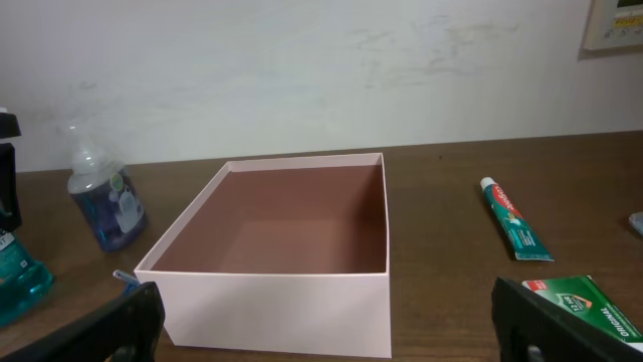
Q: Does the left side of the frame lie nearer to the teal bottle near [25, 277] than the right side does?
A: yes
Q: For a person standing where the camera is and facing the same way, which hand, left or right, is nearer to the green Dettol soap box near [575, 293]?
A: right
